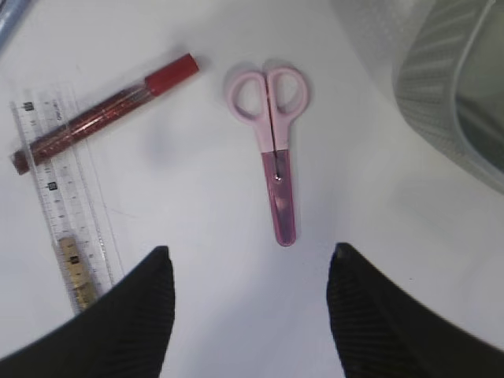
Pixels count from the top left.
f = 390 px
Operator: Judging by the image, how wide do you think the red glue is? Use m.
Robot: 0.015 metres
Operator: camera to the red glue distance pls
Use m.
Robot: 0.240 metres
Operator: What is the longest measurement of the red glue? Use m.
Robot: 0.118 metres
